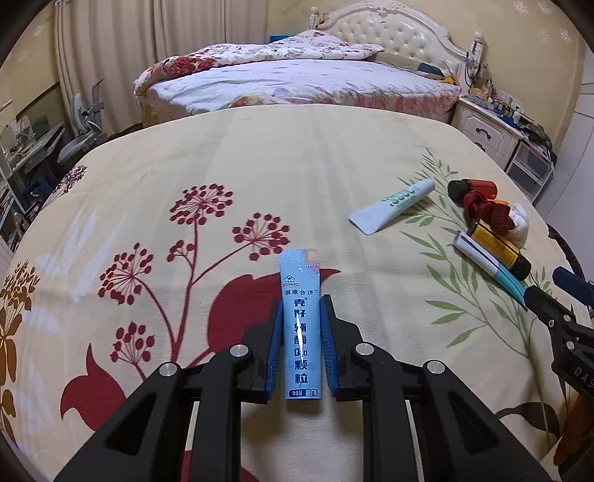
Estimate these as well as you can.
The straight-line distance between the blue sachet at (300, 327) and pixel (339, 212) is 4.1 inches.
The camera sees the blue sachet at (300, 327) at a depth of 4.2 inches.
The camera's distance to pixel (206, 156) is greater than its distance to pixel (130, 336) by 5.1 inches.
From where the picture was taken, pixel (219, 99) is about 19.0 inches away.
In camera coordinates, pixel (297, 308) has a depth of 4.5 inches.
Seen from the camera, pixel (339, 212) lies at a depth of 7.2 inches.
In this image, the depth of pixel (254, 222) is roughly 6.8 inches.
